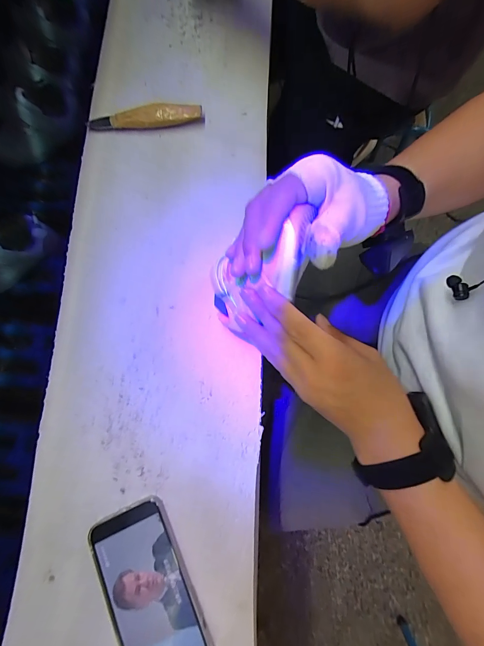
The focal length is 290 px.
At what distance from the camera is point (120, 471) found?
32.8 cm

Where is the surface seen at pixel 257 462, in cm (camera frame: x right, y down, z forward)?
(1.8, 15.8, 33.0)

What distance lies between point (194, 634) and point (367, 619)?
0.973 meters

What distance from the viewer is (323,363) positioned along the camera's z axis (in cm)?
23.8

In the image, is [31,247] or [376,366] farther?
[31,247]

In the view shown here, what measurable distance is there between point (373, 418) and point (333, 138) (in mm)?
726

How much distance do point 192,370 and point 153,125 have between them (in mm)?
350

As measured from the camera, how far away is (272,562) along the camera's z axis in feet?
3.092

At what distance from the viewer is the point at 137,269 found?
1.232ft

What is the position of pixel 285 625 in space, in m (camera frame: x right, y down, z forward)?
(0.132, 0.923, 0.890)

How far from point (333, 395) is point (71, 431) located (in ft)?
0.987

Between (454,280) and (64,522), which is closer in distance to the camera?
(454,280)

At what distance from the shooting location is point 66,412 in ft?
1.129

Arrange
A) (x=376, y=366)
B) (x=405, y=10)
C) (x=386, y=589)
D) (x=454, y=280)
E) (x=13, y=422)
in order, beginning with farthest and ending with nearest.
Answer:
1. (x=386, y=589)
2. (x=13, y=422)
3. (x=405, y=10)
4. (x=454, y=280)
5. (x=376, y=366)

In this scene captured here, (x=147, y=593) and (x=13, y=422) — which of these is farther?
(x=13, y=422)

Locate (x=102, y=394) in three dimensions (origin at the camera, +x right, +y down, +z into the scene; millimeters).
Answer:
(-167, 85, 348)

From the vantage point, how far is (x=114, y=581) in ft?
0.970

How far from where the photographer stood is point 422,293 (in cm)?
33.4

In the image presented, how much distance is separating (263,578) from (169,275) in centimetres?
105.1

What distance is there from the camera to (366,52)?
56.0 centimetres

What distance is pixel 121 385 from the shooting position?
349mm

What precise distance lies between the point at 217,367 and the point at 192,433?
0.266 feet

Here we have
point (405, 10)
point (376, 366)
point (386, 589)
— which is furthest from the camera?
point (386, 589)
